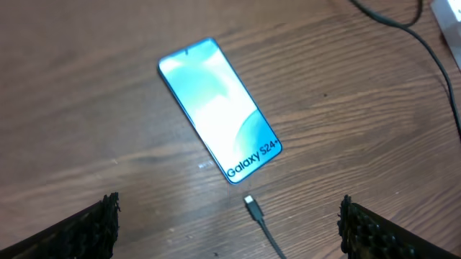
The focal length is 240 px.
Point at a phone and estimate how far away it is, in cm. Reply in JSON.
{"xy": [234, 130], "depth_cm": 26.0}
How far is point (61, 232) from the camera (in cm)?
6.5
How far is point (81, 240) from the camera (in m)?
0.073
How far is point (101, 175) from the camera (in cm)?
22.5
